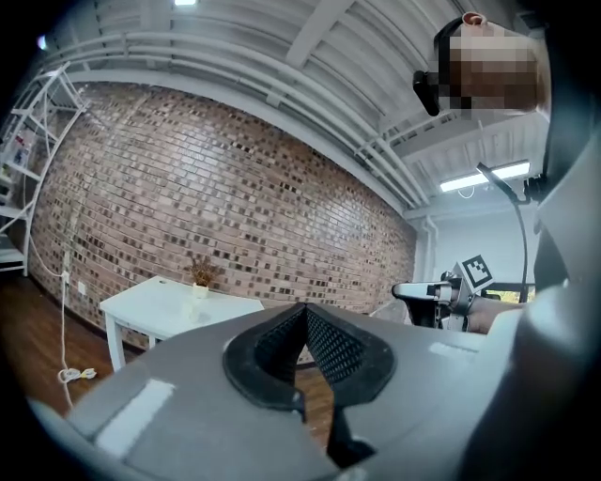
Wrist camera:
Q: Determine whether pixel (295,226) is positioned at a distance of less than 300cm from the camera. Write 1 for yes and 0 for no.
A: 1
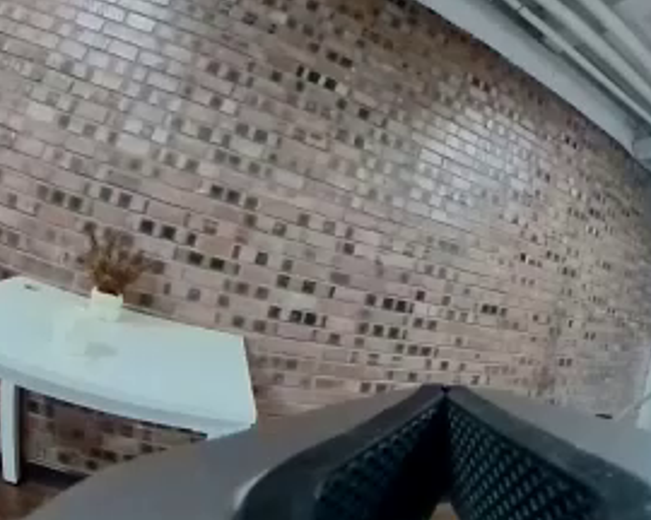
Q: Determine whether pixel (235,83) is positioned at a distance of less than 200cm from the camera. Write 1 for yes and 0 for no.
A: 1
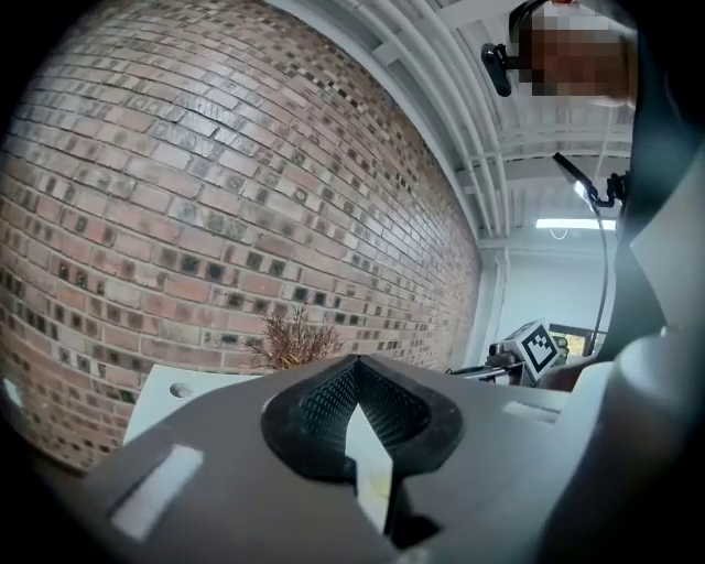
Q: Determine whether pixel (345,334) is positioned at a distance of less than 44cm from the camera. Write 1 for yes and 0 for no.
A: 0
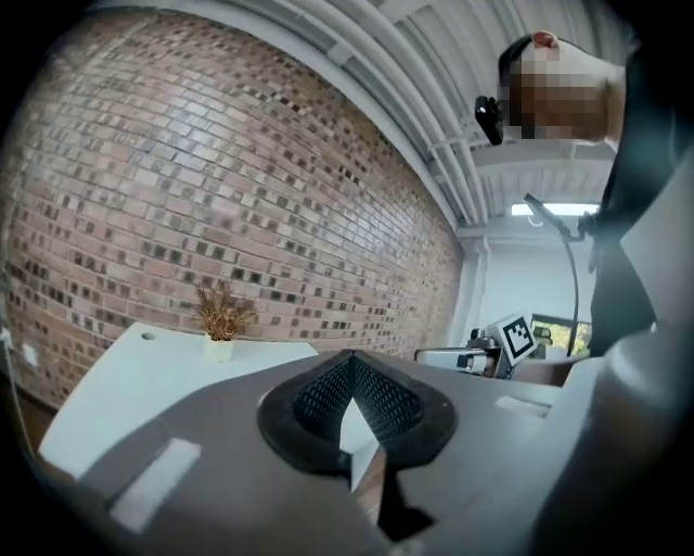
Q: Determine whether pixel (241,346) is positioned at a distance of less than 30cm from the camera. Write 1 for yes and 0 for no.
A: 0
